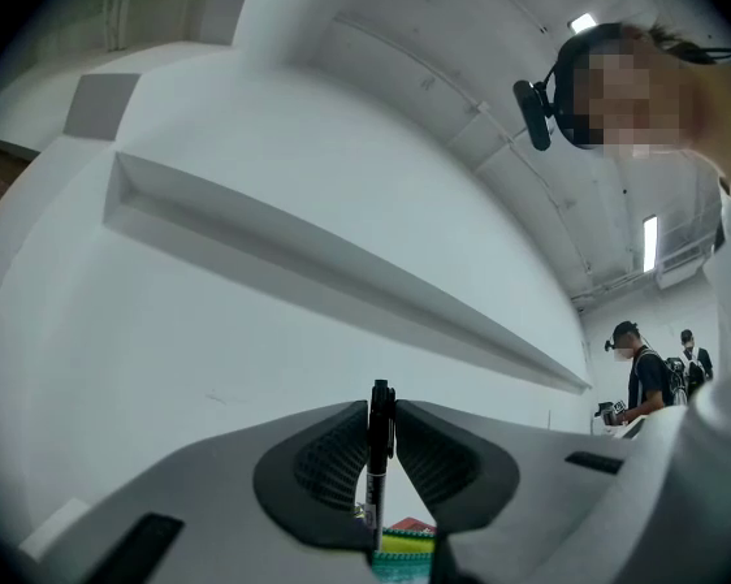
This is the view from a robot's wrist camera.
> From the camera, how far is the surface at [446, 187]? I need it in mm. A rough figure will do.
1009 mm.
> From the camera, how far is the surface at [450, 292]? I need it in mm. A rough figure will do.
624 mm.
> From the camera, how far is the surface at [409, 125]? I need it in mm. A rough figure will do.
1256 mm.
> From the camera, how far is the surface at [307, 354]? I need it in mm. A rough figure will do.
502 mm.
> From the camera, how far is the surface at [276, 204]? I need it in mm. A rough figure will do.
443 mm.
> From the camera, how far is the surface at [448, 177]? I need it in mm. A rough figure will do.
1109 mm.
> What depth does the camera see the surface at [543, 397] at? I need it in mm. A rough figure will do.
1038 mm.
